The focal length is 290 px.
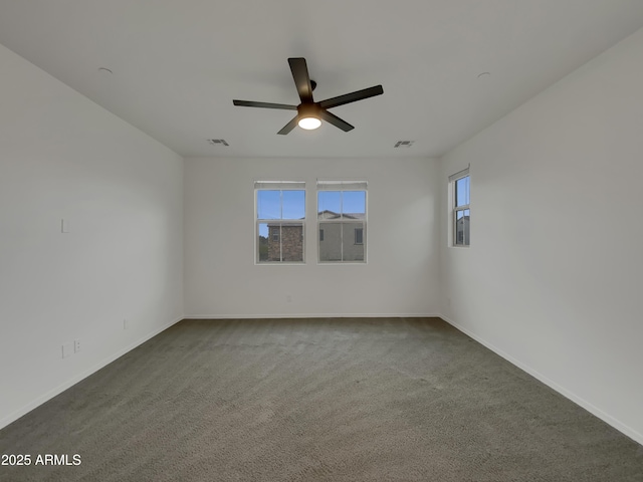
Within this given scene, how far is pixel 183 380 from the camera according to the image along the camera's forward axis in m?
2.65

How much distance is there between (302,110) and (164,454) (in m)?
2.56

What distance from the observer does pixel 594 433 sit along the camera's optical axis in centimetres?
190

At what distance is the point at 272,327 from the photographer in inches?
164

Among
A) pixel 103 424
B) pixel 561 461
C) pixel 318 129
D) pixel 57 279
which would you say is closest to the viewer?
pixel 561 461

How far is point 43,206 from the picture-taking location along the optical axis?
229 centimetres

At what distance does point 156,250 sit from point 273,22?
3.22 meters

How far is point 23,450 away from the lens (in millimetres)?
1761

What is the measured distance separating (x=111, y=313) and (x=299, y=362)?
6.75 ft

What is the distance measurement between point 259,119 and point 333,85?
104 cm

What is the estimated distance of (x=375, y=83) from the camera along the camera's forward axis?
246cm

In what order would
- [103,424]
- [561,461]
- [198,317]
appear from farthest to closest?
[198,317]
[103,424]
[561,461]

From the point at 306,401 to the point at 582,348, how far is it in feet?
7.16

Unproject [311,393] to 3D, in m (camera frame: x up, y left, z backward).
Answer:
(-1.28, 0.08, -2.42)

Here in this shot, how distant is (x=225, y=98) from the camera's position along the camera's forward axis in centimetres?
271

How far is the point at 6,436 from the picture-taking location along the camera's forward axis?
6.16 feet

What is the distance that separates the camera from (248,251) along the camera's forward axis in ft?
15.2

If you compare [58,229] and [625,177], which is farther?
[58,229]

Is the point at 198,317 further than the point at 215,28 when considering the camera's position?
Yes

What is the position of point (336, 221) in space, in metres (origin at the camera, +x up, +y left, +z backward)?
(0.33, -0.24, -4.79)

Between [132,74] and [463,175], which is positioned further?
[463,175]

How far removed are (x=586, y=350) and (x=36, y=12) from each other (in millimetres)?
4314

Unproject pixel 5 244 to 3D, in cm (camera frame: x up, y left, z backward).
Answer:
(-2, 222, -202)
